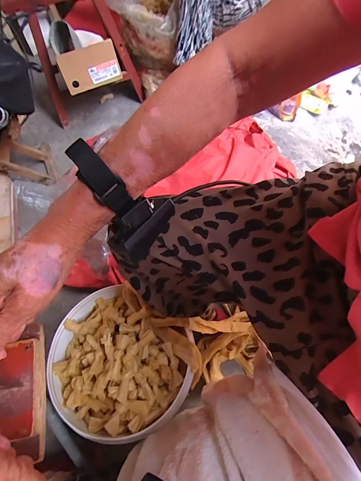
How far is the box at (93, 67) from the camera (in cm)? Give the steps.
Opposite edges: (62, 76), (117, 58)
Actual size ≈ 20.6 cm
Apparent size = √((117 - 62)² + (76 - 58)²) = 58 px
Focal length ≈ 280 px
Distance = focal length · actual size / apparent size = 280 · 20.6 / 58 = 99.4 cm
